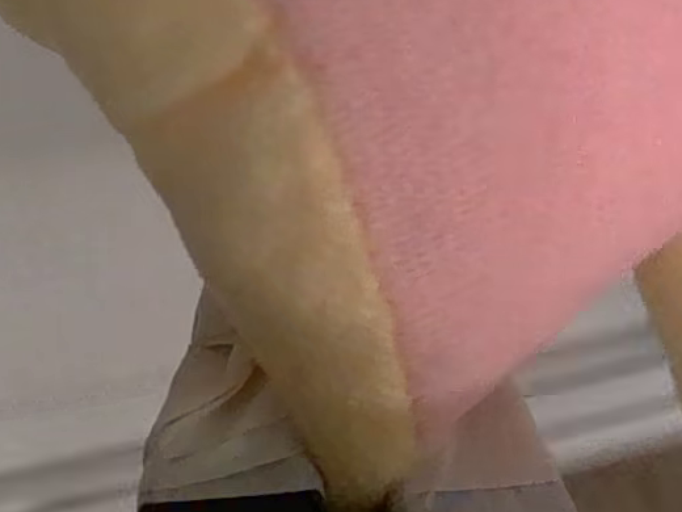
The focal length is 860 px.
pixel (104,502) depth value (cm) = 63.8
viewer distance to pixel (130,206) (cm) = 25.6
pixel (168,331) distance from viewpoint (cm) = 25.0
